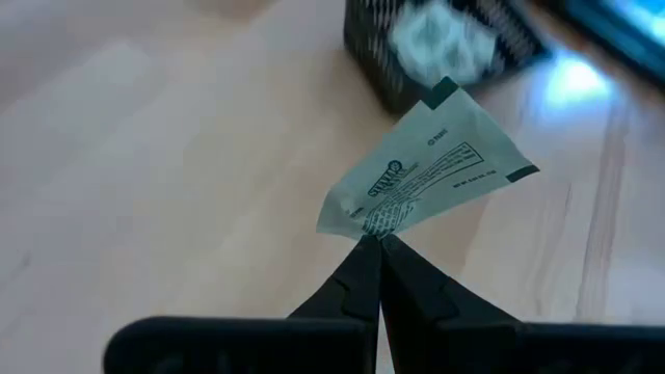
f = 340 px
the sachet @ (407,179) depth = 9.9cm.
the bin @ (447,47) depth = 25.2cm.
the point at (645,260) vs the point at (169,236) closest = The point at (169,236).
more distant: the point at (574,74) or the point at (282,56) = The point at (574,74).
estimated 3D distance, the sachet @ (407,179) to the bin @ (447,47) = 19.6cm.
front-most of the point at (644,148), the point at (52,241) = The point at (52,241).
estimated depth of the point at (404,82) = 22.7cm.
